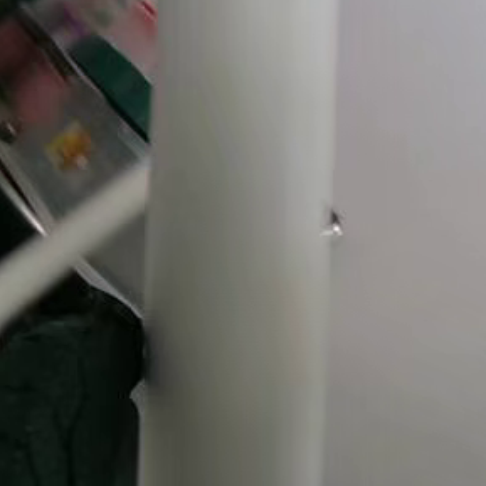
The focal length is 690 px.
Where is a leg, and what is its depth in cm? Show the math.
Position in the image: (239, 253)
Opposite edges: (147, 247), (329, 254)
Size in the image = √((329 − 147)² + (254 − 247)²) = 182 px
Real size ≈ 2.7 cm
Distance from the camera = focal length × real size / size in the image = 690 × 2.7 / 182 = 10.2 cm
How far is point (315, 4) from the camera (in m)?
0.096
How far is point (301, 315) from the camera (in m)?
0.097
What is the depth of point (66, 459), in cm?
7.2
